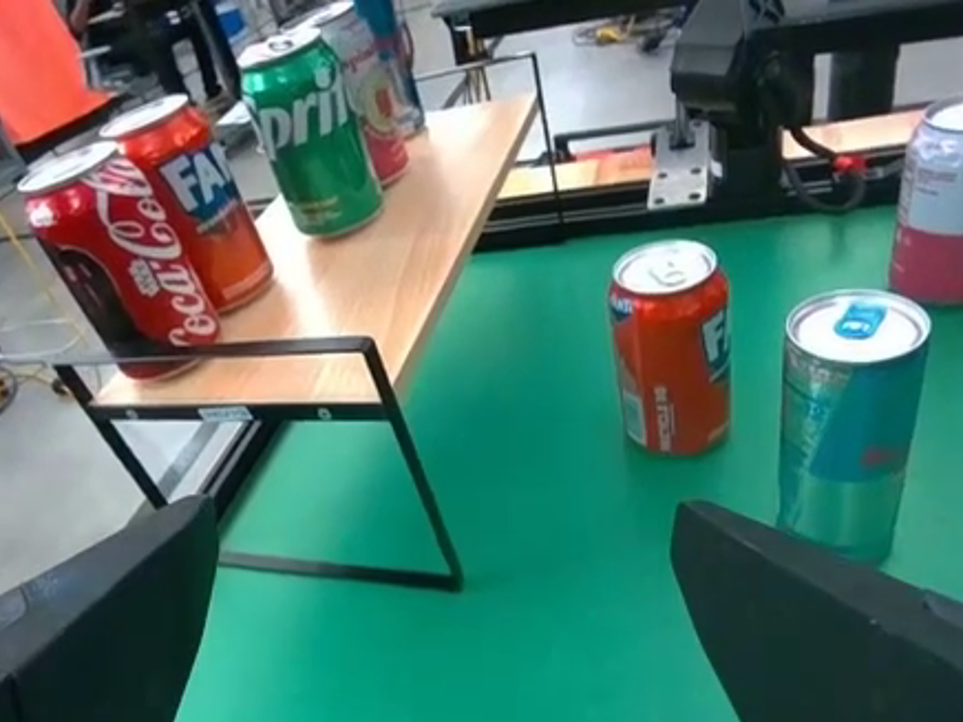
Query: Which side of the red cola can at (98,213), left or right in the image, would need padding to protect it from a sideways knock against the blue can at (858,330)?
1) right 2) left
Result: 1) right
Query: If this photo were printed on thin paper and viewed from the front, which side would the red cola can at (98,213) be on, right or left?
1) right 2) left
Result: 2) left
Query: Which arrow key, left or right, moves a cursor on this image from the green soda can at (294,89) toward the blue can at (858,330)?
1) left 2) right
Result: 2) right
